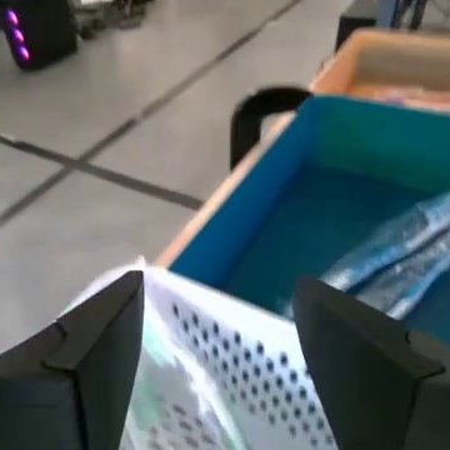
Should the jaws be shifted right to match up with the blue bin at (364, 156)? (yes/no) yes
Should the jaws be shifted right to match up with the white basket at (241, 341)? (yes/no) yes
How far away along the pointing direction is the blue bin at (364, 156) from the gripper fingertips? ~260 mm
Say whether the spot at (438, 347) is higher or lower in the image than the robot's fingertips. lower
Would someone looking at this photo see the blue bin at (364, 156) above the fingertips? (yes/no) yes
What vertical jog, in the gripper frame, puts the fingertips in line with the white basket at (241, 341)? down by 52 mm
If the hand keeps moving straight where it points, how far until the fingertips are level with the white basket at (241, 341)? ~53 mm
